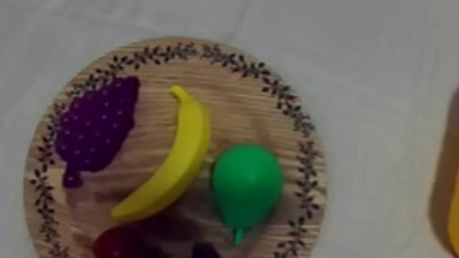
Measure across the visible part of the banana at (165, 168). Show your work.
Actual span ≈ 12.4 cm
Edges: (142, 218), (198, 101)
Span in the image = sqrt((198 - 142)^2 + (218 - 101)^2) = 130 px
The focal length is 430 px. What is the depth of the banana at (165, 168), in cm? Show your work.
Depth = focal length * actual span / span in the image = 430 * 12.4 / 130 = 41.0 cm
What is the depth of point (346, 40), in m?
0.45
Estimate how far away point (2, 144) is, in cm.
44.0
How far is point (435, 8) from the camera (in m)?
0.45
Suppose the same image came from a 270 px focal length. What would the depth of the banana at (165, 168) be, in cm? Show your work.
Depth = focal length * actual span / span in the image = 270 * 12.4 / 130 = 25.8 cm
